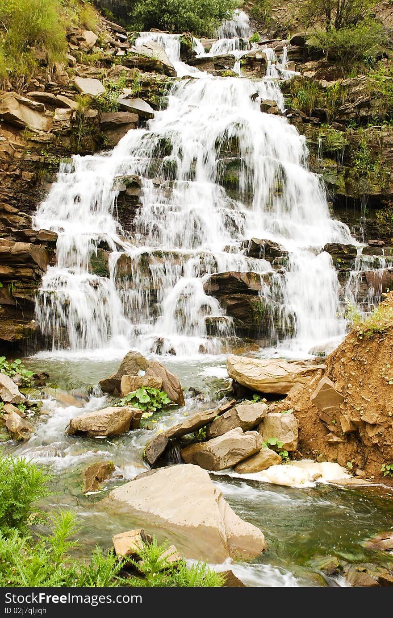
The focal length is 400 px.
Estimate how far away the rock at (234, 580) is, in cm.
245.7
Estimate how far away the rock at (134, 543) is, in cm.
245.7
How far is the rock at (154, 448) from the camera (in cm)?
447.7
